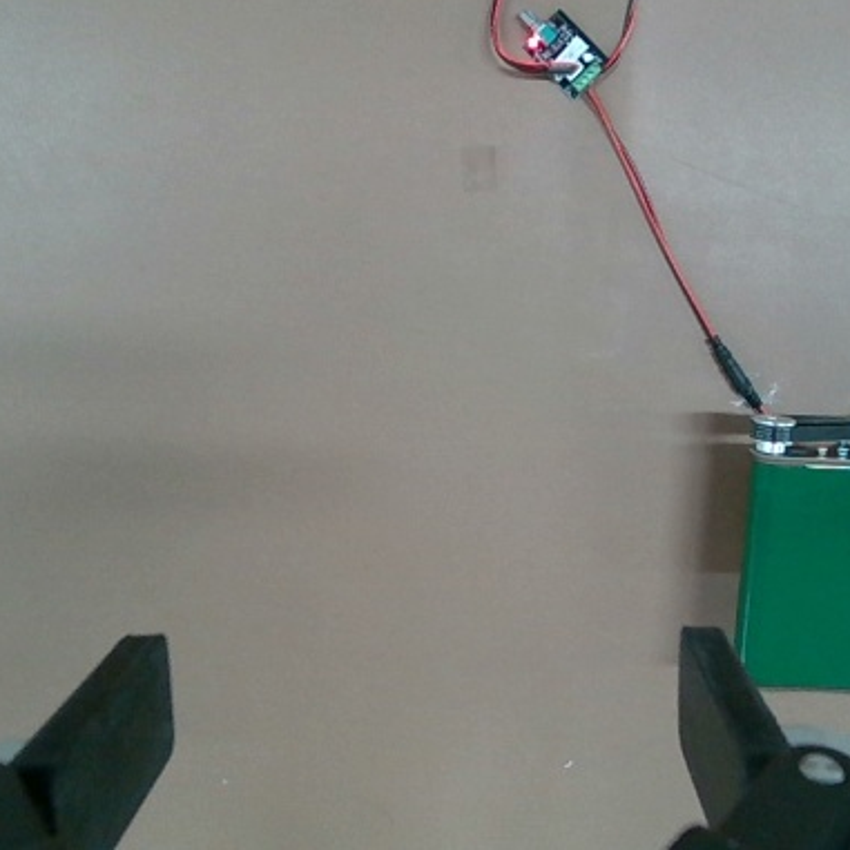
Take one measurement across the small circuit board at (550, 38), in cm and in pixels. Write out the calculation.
True size ≈ 6.6 cm
Edges: (523, 11), (593, 81)
Apparent size = √((593 - 523)² + (81 - 11)²) = 99 px
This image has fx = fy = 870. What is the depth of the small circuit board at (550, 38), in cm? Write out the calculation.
Distance from the camera = focal length × true size / apparent size = 870 × 6.6 / 99 = 58.0 cm
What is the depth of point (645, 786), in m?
0.64
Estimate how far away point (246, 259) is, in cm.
58.3
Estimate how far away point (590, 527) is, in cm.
61.8
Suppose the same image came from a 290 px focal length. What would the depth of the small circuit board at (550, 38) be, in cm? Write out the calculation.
Distance from the camera = focal length × true size / apparent size = 290 × 6.6 / 99 = 19.3 cm
